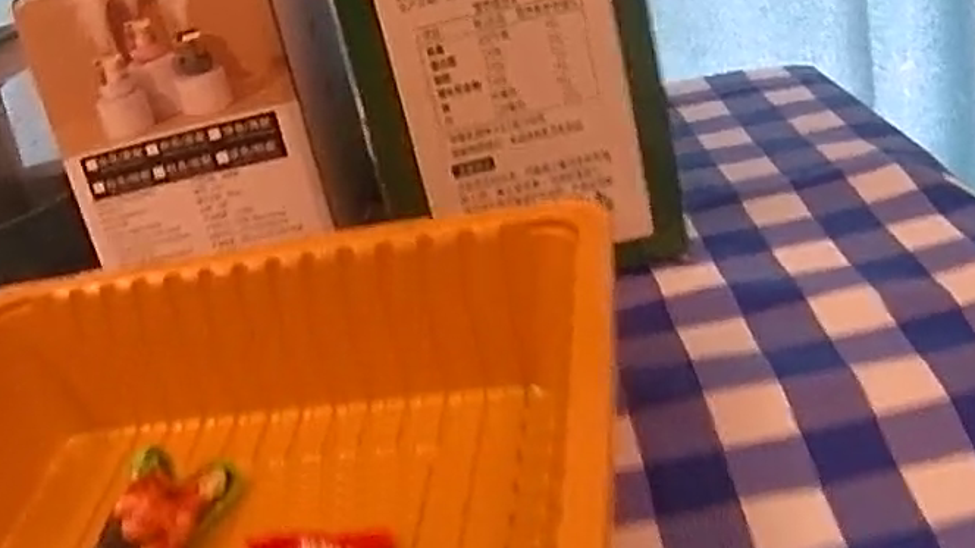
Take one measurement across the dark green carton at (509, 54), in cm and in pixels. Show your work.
Real span ≈ 12.2 cm
Edges: (357, 85), (649, 27)
Apparent span = sqrt((649 - 357)^2 + (85 - 27)^2) = 298 px
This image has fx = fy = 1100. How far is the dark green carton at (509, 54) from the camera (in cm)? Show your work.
Distance from the camera = focal length * real span / apparent span = 1100 * 12.2 / 298 = 45.0 cm
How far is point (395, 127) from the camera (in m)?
0.44
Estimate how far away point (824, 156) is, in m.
0.54
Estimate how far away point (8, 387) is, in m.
0.44
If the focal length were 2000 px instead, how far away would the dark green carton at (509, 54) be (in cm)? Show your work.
Distance from the camera = focal length * real span / apparent span = 2000 * 12.2 / 298 = 81.9 cm
